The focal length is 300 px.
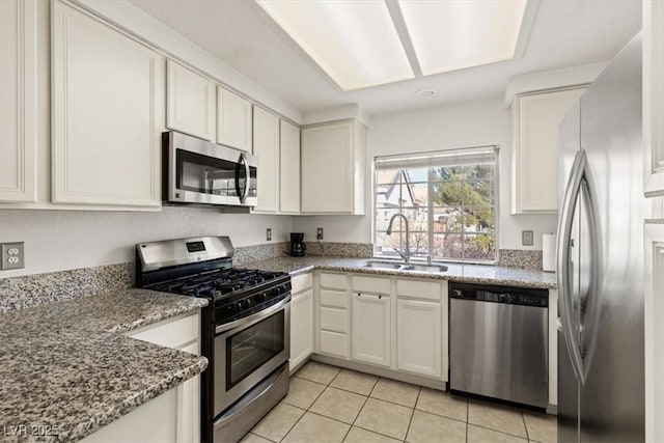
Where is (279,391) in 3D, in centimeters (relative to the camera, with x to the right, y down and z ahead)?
(-37, 120, 213)

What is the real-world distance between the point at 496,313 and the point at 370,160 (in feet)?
6.09

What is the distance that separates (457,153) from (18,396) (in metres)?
3.08

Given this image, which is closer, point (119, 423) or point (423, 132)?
point (119, 423)

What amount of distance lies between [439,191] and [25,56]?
2.90m

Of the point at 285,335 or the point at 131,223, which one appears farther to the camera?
the point at 285,335

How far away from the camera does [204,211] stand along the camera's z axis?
2.41m

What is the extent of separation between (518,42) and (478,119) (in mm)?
948

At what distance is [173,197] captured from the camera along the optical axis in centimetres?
172

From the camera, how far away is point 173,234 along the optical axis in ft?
7.05

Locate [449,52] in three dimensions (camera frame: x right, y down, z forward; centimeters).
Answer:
(82, -118, 211)

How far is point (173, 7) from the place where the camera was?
5.27 ft

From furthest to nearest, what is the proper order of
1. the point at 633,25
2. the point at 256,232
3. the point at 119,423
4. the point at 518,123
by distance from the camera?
1. the point at 256,232
2. the point at 518,123
3. the point at 633,25
4. the point at 119,423

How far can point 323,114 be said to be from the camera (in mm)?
3037

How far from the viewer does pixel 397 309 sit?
7.91ft

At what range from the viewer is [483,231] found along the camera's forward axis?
2791 millimetres

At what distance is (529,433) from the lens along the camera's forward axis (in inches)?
73.5

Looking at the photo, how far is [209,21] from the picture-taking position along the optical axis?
1708 mm

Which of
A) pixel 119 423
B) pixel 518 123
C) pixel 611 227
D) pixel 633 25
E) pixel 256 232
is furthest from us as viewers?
pixel 256 232

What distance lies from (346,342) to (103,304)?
1.78 meters

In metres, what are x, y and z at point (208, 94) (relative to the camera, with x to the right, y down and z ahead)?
(-0.83, -0.85, 2.04)

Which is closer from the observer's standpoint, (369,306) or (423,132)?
(369,306)

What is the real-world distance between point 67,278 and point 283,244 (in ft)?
6.49
